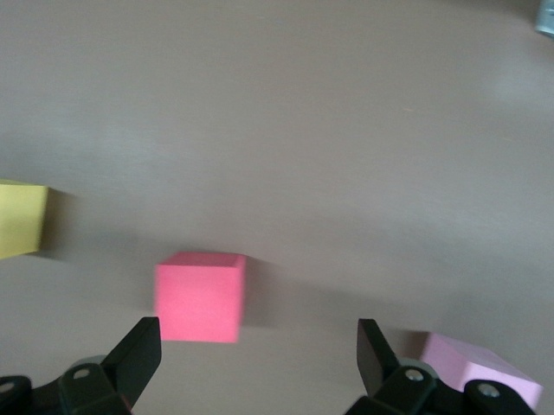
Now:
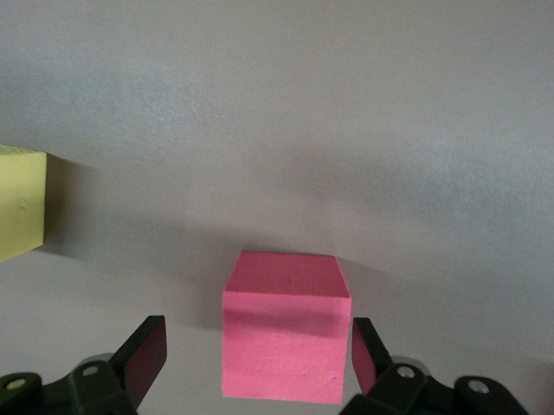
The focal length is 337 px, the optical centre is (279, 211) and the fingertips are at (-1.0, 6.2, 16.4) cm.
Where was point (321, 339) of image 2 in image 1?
[221, 297]
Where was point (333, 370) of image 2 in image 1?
[231, 319]
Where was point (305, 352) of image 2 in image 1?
[211, 306]
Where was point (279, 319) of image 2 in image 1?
[192, 283]
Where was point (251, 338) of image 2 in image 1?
[173, 296]
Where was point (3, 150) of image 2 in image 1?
[15, 183]
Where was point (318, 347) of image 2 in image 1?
[219, 303]
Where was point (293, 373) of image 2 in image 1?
[203, 321]
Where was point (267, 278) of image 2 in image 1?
[188, 261]
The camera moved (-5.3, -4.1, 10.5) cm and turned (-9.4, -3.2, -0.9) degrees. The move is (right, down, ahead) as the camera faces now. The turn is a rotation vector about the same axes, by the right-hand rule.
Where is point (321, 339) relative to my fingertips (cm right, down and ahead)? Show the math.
In image 1: (221, 297)
Lens distortion: small
Without the rotation = (221, 297) rotated by (9.4, 3.2, 0.9) degrees = (241, 239)
Shift in y = 239 - 339 = -100 px
Pixels from centre = 239 - 211 = 28 px
Depth = (focal length * move down - pixels from centre * move ahead) / shift = (337 * (-4.1) - 28 * 10.5) / (-100) = (-1381.7 - 294) / (-100) = -1675.7 / (-100) = 16.8 cm
Right of the camera = (x - centre x) * depth / focal length = (321 - 279) * 16.8 / 337 = 2.1 cm
Down from the camera = (y - centre y) * depth / focal length = (339 - 211) * 16.8 / 337 = 6.4 cm
Offset = (right, down, depth) - fingertips = (2.1, 6.4, 16.8) - (-1.0, 6.2, 16.4) = (3.1, 0.2, 0.4) cm
Between the fingers? maybe
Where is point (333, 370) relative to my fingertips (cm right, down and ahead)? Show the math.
In image 1: (231, 319)
Lens distortion: small
Without the rotation = (231, 319) rotated by (9.4, 3.2, 0.9) degrees = (250, 260)
Shift in y = 260 - 370 = -110 px
Pixels from centre = 260 - 211 = 49 px
Depth = (focal length * move down - pixels from centre * move ahead) / shift = (337 * (-4.1) - 49 * 10.5) / (-110) = (-1381.7 - 514.5) / (-110) = -1896.2 / (-110) = 17.2 cm
Right of the camera = (x - centre x) * depth / focal length = (333 - 279) * 17.2 / 337 = 2.8 cm
Down from the camera = (y - centre y) * depth / focal length = (370 - 211) * 17.2 / 337 = 8.1 cm
Offset = (right, down, depth) - fingertips = (2.8, 8.1, 17.2) - (-1.0, 6.2, 16.4) = (3.8, 1.9, 0.8) cm
Between the fingers? no
